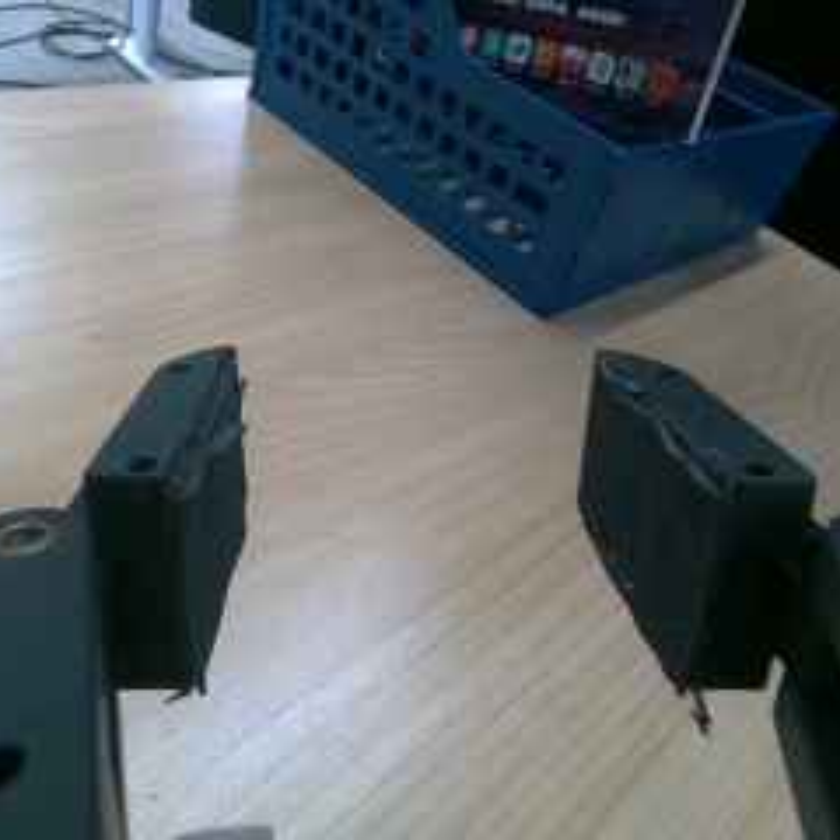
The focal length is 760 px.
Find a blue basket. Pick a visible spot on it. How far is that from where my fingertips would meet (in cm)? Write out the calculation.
Where the fingertips would meet: at (400, 387), depth ~ 10.8 cm
Blue basket: at (565, 211), depth ~ 34.8 cm
Forward = object depth - fingertip depth = 34.8 - 10.8 = 24.0 cm
Right of the fingertips ~ 8.6 cm
Down from the fingertips ~ -9.1 cm
Total distance = sqrt(forward**2 + right**2 + down**2) = sqrt(24.0**2 + 8.6**2 + (-9.1)**2) = 27.1 cm
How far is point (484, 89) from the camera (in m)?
0.36
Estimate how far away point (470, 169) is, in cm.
38.4
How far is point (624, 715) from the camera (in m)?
0.23
